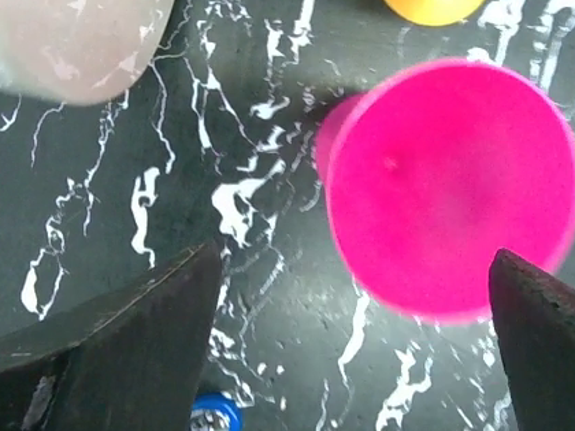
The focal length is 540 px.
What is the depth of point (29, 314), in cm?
31.9
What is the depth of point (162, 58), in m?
0.306
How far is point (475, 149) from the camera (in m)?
0.216
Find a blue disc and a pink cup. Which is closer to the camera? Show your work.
Blue disc: at (218, 402), depth ≈ 33.3 cm
Pink cup: at (448, 164), depth ≈ 23.6 cm
Comparison: 23.6 < 33.3
Closer to the camera: pink cup
